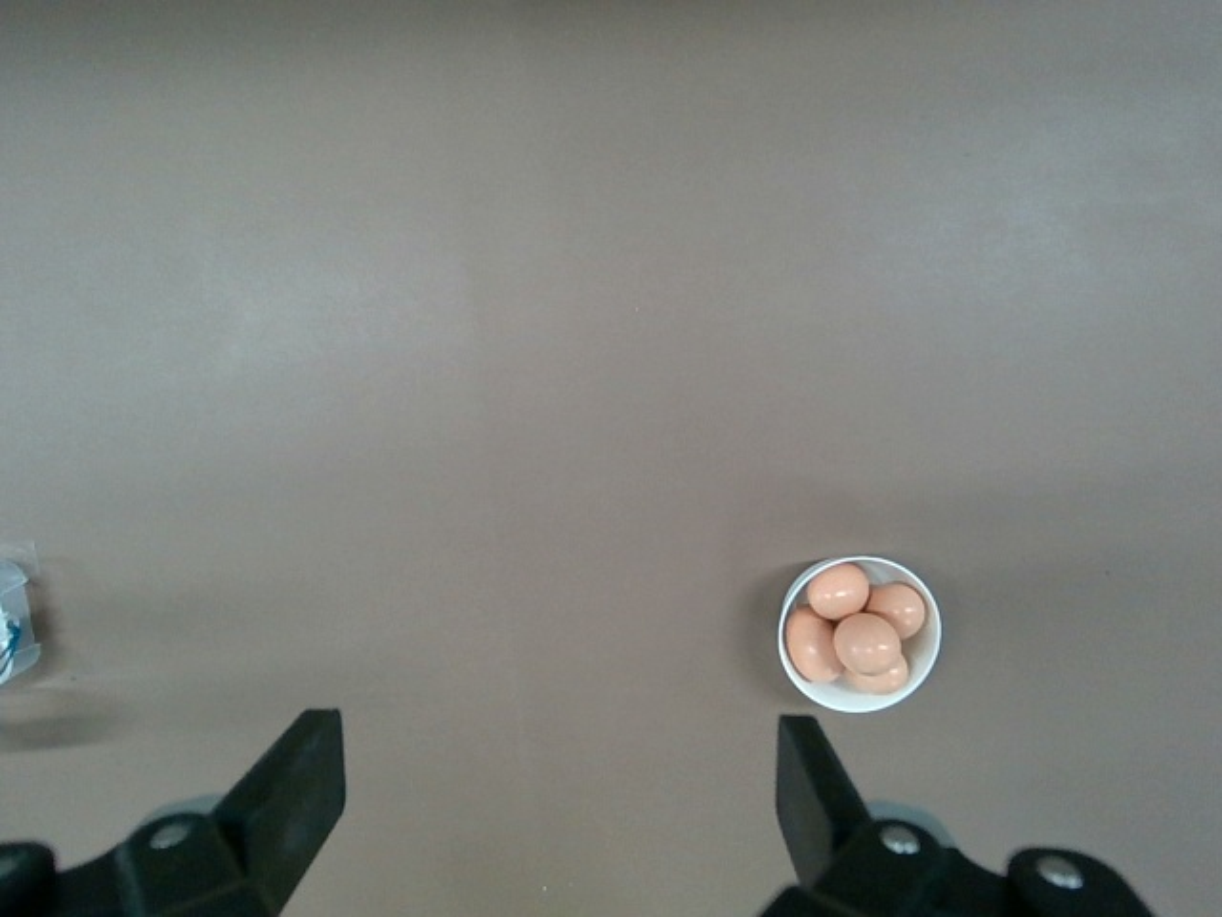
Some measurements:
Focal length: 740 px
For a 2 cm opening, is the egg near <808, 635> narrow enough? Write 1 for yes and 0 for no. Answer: 0
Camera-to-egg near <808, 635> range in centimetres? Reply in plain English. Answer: I'd say 54.0 cm.
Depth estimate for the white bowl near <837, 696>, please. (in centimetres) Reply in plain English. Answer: The white bowl near <837, 696> sits about 54.1 cm away.
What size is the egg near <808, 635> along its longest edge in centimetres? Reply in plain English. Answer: That's around 5.3 cm.
